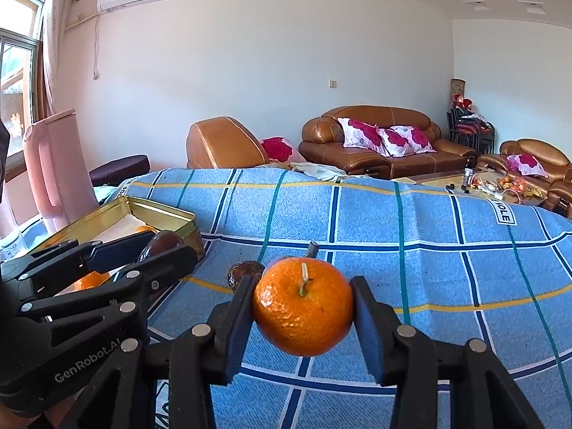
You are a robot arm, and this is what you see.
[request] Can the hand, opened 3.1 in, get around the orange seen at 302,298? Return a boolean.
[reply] True
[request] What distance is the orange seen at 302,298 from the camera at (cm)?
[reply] About 9.3 cm.
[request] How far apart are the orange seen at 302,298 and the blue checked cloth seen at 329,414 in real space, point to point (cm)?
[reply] ~10.1 cm
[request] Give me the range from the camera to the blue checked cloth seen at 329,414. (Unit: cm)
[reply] Close to 12.3 cm.
